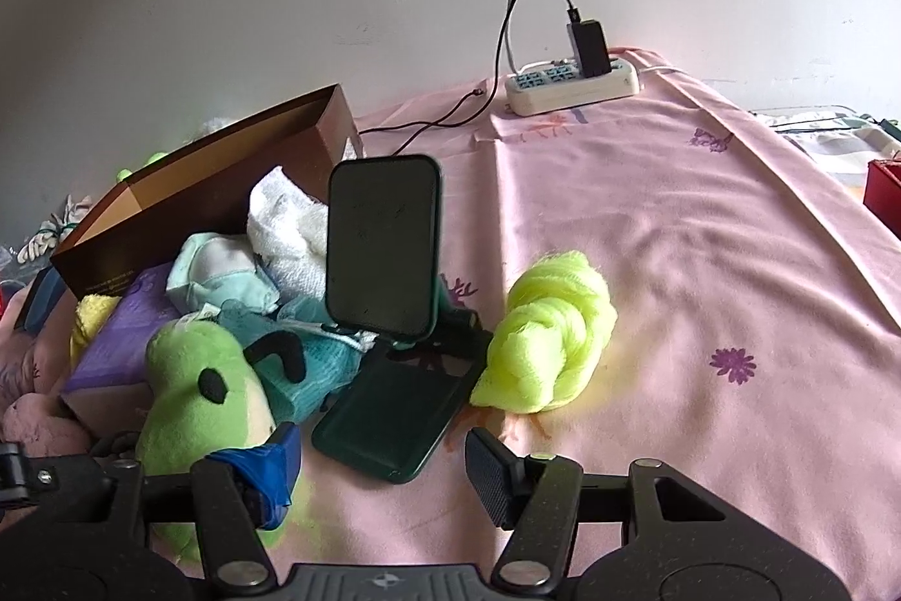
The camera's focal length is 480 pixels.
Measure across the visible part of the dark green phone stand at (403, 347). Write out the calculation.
True size ≈ 15.2 cm
Edge pixels: (394, 482), (417, 155)
Size in the image = √((417 − 394)² + (482 − 155)²) = 328 px
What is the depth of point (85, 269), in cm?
41.2
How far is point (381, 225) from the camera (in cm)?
22.3
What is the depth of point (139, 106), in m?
0.77
